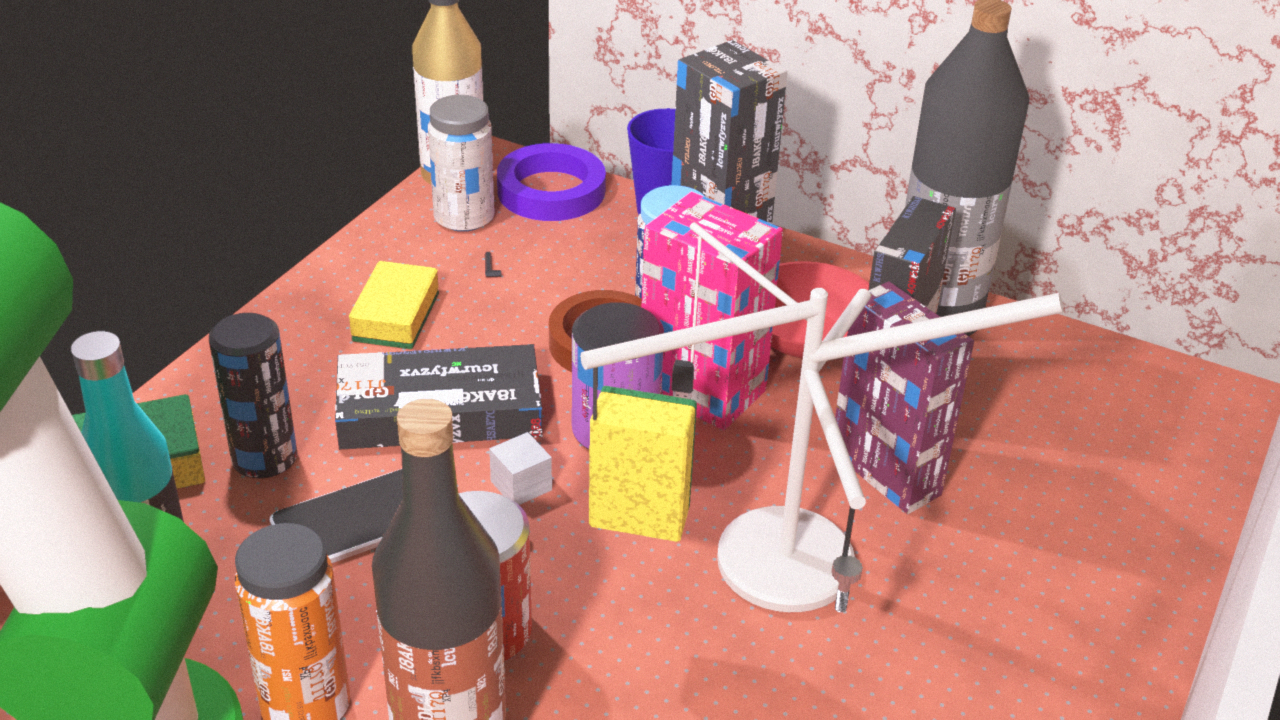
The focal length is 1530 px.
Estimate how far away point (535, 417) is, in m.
1.265
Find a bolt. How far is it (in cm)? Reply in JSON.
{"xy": [846, 576], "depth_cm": 96.1}
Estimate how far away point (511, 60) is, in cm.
348.1
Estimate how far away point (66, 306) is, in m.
0.836
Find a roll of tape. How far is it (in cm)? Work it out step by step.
Position in the image: (551, 200)
Edges: (497, 182), (604, 182)
Size in pixels = 604 - 497 = 107 px
True size ~ 10.8 cm
Depth = focal length * true size / size in pixels = 1530 * 10.8 / 107 = 154.4 cm
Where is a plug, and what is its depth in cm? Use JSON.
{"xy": [682, 379], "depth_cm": 116.0}
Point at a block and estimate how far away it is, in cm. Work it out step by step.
Position in the image: (521, 469)
Edges: (508, 440), (533, 498)
Size in pixels = sqrt((533 - 508)**2 + (498 - 440)**2) = 63 px
True size ~ 5.0 cm
Depth = focal length * true size / size in pixels = 1530 * 5.0 / 63 = 121.4 cm
